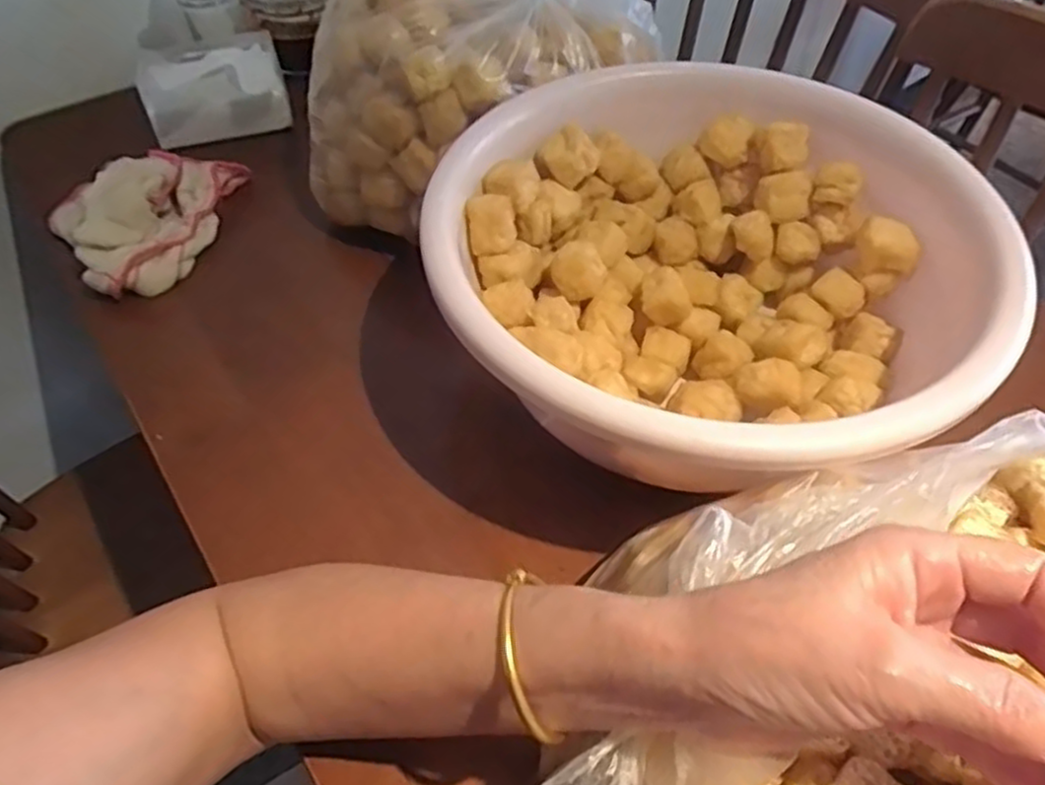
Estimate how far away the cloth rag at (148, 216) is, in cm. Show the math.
Endpoints: (49, 227), (250, 172)
Real size ≈ 16.4 cm
Size in the image = √((250 - 49)² + (227 - 172)²) = 208 px
Focal length ≈ 740 px
Depth = focal length × real size / size in the image = 740 × 16.4 / 208 = 58.3 cm
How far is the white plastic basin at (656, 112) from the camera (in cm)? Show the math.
Endpoints: (426, 278), (1034, 278)
Real size ≈ 38.8 cm
Size in the image = 1034 - 426 = 608 px
Depth = focal length × real size / size in the image = 740 × 38.8 / 608 = 47.2 cm
